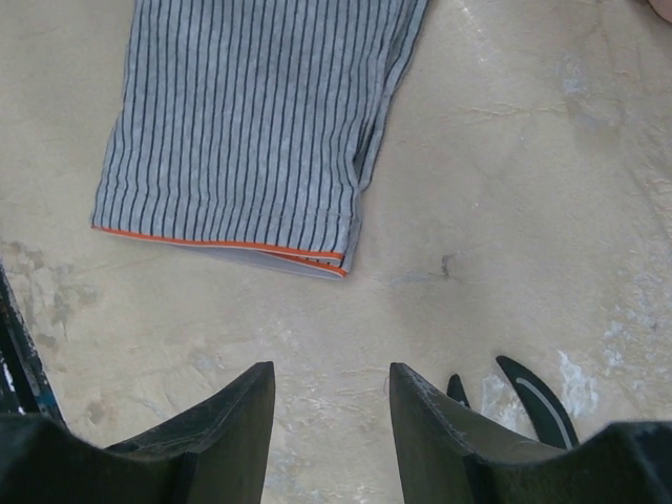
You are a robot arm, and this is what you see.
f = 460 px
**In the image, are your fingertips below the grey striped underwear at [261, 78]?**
yes

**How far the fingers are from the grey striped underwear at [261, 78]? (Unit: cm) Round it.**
19 centimeters

